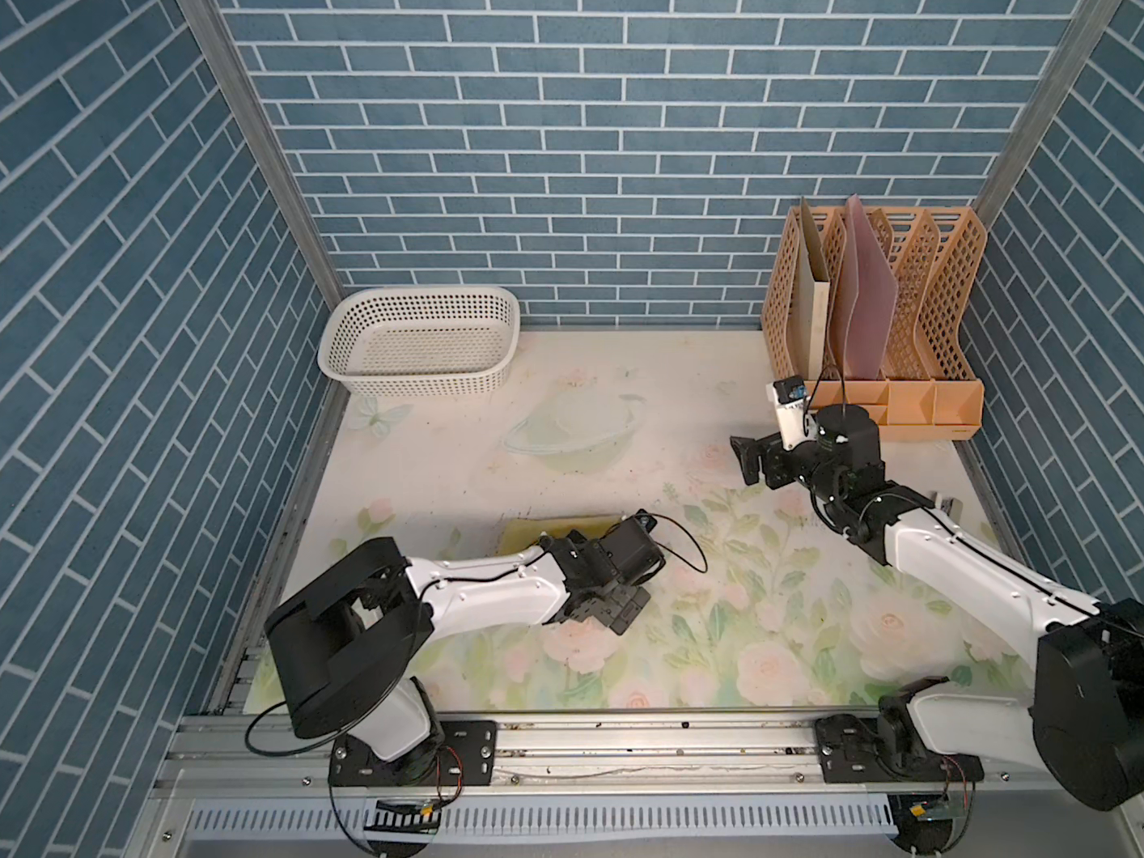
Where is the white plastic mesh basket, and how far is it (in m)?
(385, 343), 1.205 m
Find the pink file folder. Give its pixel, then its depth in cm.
(865, 287), 93.7 cm
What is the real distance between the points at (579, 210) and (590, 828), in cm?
90.3
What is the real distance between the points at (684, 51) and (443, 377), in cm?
64.4
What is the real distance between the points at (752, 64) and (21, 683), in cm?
111.3
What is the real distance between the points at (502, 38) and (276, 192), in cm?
46.3
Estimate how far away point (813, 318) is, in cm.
93.1
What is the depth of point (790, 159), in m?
0.98
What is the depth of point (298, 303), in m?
1.07
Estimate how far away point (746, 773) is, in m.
0.74
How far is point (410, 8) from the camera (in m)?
0.81
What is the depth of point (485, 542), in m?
0.94
